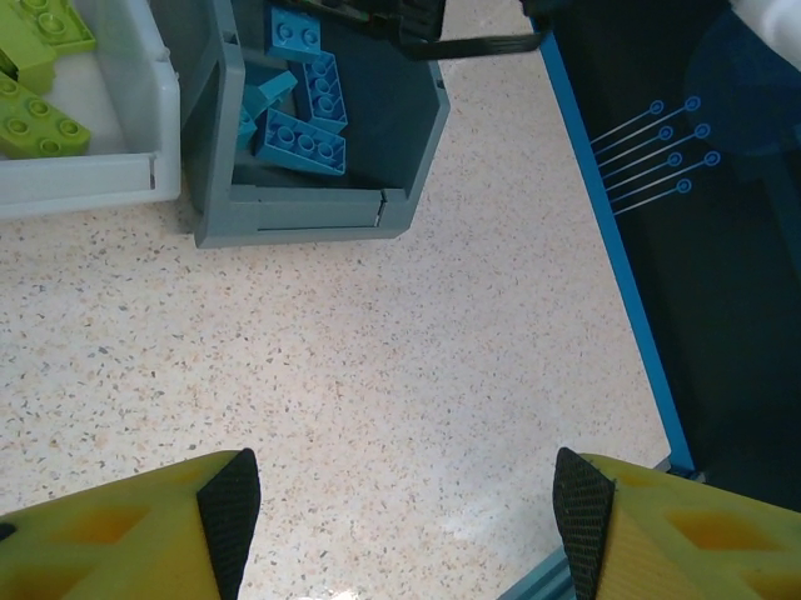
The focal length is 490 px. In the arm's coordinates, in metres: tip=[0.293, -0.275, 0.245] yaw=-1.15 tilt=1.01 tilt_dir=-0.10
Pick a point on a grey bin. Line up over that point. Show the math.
Grey bin: at (252, 200)
Spot straight below the gripper: (146, 475)
Gap right in the picture: about 0.017 m
Gap up in the picture: about 0.150 m
Picture right, in the arm's axes = (cos(yaw), sin(yaw)) = (cos(-1.15), sin(-1.15)) = (0.408, -0.913)
Picture up, in the arm's axes = (-sin(yaw), cos(yaw)) = (0.913, 0.408)
Move = gap right * picture right + gap up * picture up = 0.017 * (0.408, -0.913) + 0.150 * (0.913, 0.408) = (0.144, 0.046) m
New position = tip + move = (0.293, -0.275) + (0.144, 0.046) = (0.437, -0.229) m
Length of the move = sqrt(0.144^2 + 0.046^2) = 0.151 m
Lined up before the move (within 0.02 m)? 0.151 >= 0.02, so no
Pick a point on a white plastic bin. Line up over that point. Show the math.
White plastic bin: at (118, 90)
Spot straight below the gripper: (146, 475)
Gap right in the picture: about -0.060 m
Gap up in the picture: about 0.216 m
Picture right, in the arm's axes = (cos(yaw), sin(yaw)) = (cos(-1.15), sin(-1.15)) = (0.408, -0.913)
Picture up, in the arm's axes = (-sin(yaw), cos(yaw)) = (0.913, 0.408)
Move = gap right * picture right + gap up * picture up = -0.060 * (0.408, -0.913) + 0.216 * (0.913, 0.408) = (0.173, 0.143) m
New position = tip + move = (0.293, -0.275) + (0.173, 0.143) = (0.466, -0.132) m
Length of the move = sqrt(0.173^2 + 0.143^2) = 0.224 m
Lined up before the move (within 0.02 m)? 0.224 >= 0.02, so no
